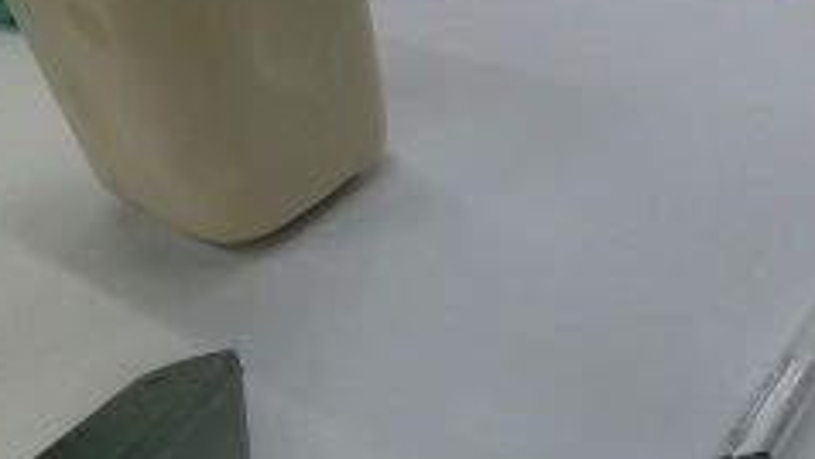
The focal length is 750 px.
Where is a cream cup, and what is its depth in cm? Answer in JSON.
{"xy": [200, 59], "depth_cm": 18.6}
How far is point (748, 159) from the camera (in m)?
0.260
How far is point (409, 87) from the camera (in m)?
0.309
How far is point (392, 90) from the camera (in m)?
0.308
